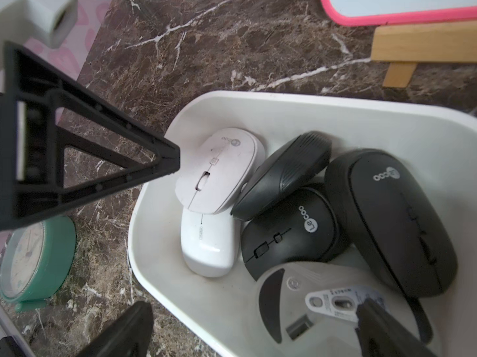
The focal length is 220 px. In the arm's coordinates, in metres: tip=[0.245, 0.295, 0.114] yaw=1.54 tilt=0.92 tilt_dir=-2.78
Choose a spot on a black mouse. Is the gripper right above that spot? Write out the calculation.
Black mouse: pixel (389, 221)
Where the gripper would land: (307, 297)
Gap right in the picture ~ 0.065 m
Gap up in the picture ~ 0.046 m
Picture right, in the arm's axes = (cos(yaw), sin(yaw)) = (cos(1.54), sin(1.54)) = (0.031, 1.000)
Picture up, in the arm's axes = (-sin(yaw), cos(yaw)) = (-1.000, 0.031)
Move = gap right * picture right + gap up * picture up = 0.065 * (0.031, 1.000) + 0.046 * (-1.000, 0.031) = (-0.044, 0.066) m
New position = tip + move = (0.245, 0.295) + (-0.044, 0.066) = (0.201, 0.361) m
Length of the move = sqrt((-0.044)**2 + 0.066**2) = 0.079 m
Lined up (within 0.02 m)? 0.079 >= 0.02, so no
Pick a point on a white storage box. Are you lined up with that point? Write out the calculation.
White storage box: pixel (446, 145)
Where the gripper would land: (307, 297)
Gap right in the picture ~ 0.101 m
Gap up in the picture ~ 0.085 m
Picture right, in the arm's axes = (cos(yaw), sin(yaw)) = (cos(1.54), sin(1.54)) = (0.031, 1.000)
Picture up, in the arm's axes = (-sin(yaw), cos(yaw)) = (-1.000, 0.031)
Move = gap right * picture right + gap up * picture up = 0.101 * (0.031, 1.000) + 0.085 * (-1.000, 0.031) = (-0.082, 0.104) m
New position = tip + move = (0.245, 0.295) + (-0.082, 0.104) = (0.163, 0.399) m
Length of the move = sqrt((-0.082)**2 + 0.104**2) = 0.132 m
Lined up (within 0.02 m)? 0.132 >= 0.02, so no
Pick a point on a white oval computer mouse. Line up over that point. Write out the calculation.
White oval computer mouse: pixel (230, 155)
Where the gripper would land: (307, 297)
Gap right in the picture ~ -0.048 m
Gap up in the picture ~ 0.110 m
Picture right, in the arm's axes = (cos(yaw), sin(yaw)) = (cos(1.54), sin(1.54)) = (0.031, 1.000)
Picture up, in the arm's axes = (-sin(yaw), cos(yaw)) = (-1.000, 0.031)
Move = gap right * picture right + gap up * picture up = -0.048 * (0.031, 1.000) + 0.110 * (-1.000, 0.031) = (-0.111, -0.045) m
New position = tip + move = (0.245, 0.295) + (-0.111, -0.045) = (0.134, 0.250) m
Length of the move = sqrt((-0.111)**2 + (-0.045)**2) = 0.120 m
Lined up before moving (within 0.02 m)? 0.120 >= 0.02, so no
